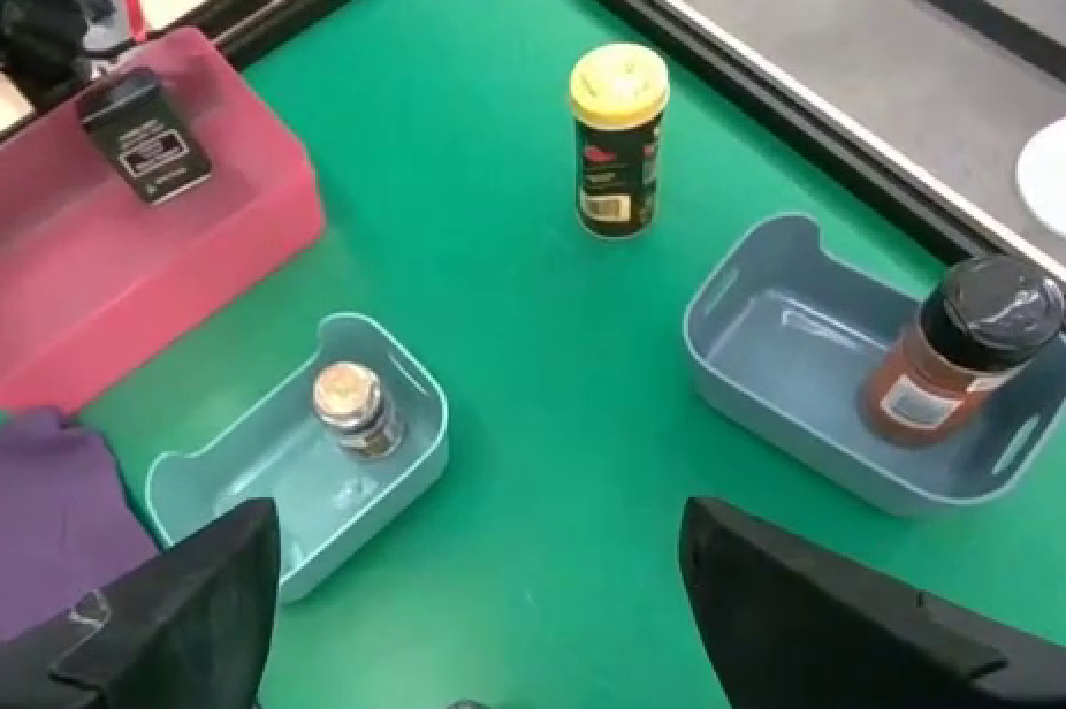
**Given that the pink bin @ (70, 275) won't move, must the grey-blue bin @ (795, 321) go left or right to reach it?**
Left

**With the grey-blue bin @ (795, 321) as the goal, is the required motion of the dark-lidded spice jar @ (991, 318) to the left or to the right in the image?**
Left

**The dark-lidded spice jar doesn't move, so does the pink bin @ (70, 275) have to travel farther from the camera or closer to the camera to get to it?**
Closer

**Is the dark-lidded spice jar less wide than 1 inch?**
No

